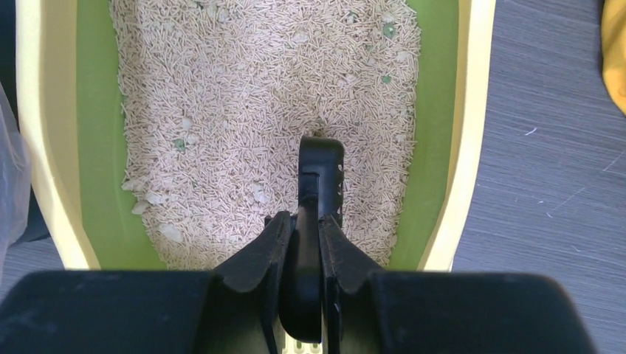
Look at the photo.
In terms of depth, which comes first from the camera: the spot at (86,147) or the black scoop seen at (322,158)? The nearer one is the black scoop seen at (322,158).
Need the farther of the litter box seen at (441,155) and the spot at (353,275) from the camera. Looks like the litter box seen at (441,155).
Work out how far the black scoop seen at (322,158) is from the litter box seen at (441,155). A rough figure will do. About 3 inches apart.
Estimate the camera's range to the spot at (521,24). A rough figure will do. It's about 12 inches away.
Does the spot at (376,155) fall at a range of less than 5.1 inches from the camera? Yes or no? no
whether the spot at (513,227) is farther from the viewer than the spot at (454,239)
Yes or no? yes
How far into the scene is the spot at (198,172), counting from the camera? A rough figure will do. Approximately 11 inches.
